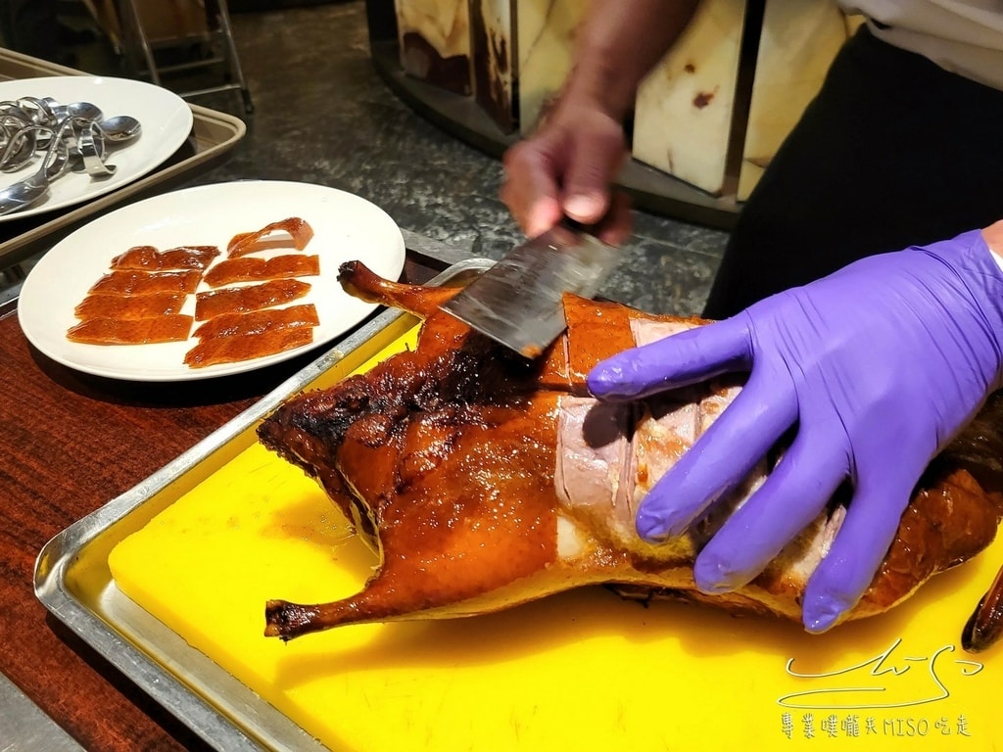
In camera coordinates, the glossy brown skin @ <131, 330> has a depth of 79.5 centimetres.
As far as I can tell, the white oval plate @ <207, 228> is 92.0 centimetres from the camera.
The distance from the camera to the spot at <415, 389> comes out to 60.3 centimetres.
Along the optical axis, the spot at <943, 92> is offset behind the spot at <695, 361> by 15.2 centimetres.
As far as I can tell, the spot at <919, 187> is 74.6 centimetres from the camera.
